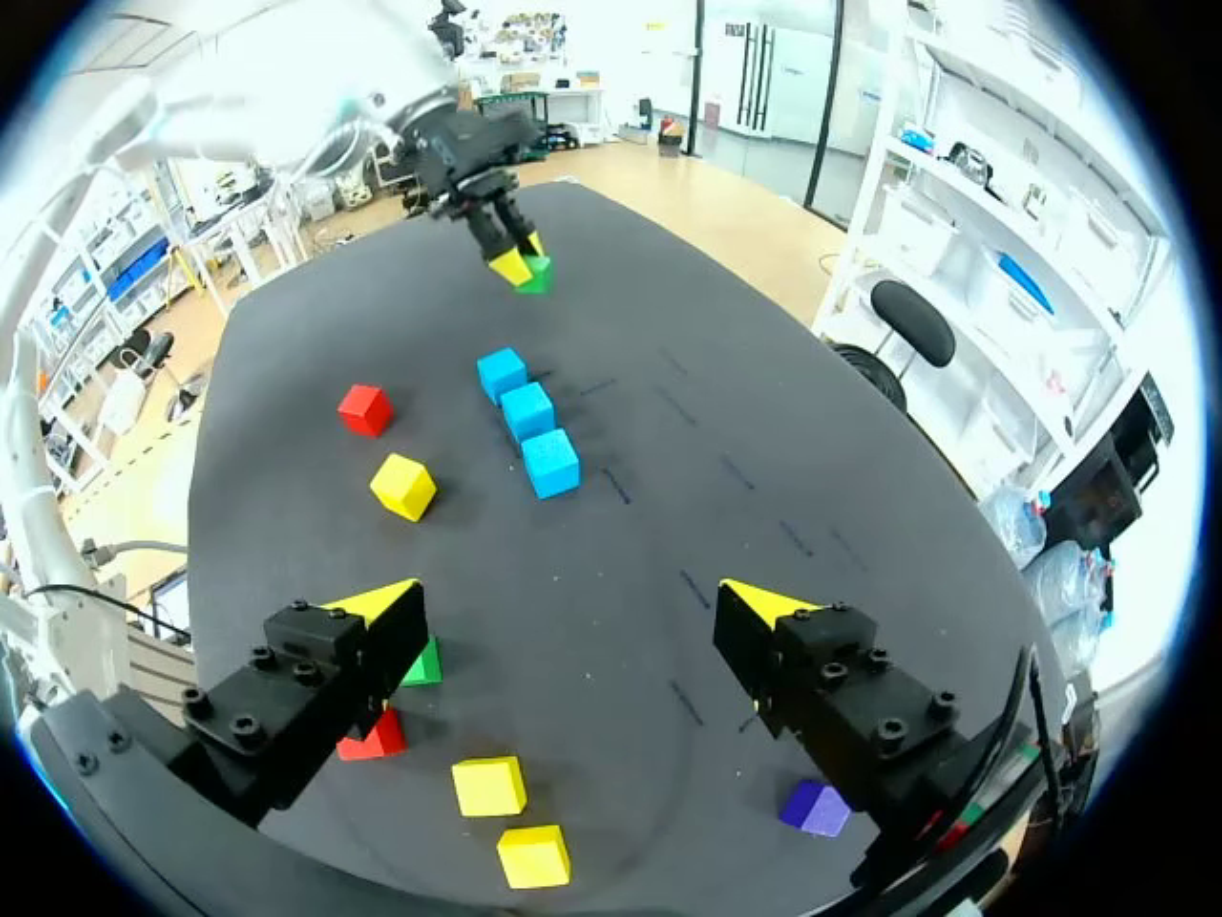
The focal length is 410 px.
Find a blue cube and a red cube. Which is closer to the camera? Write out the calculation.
Blue cube: at (554, 467), depth ≈ 25.2 cm
Red cube: at (367, 411), depth ≈ 28.5 cm
Depths: 25.2 < 28.5
Answer: blue cube
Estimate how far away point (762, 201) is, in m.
2.681
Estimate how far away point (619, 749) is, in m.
0.175
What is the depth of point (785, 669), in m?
0.065
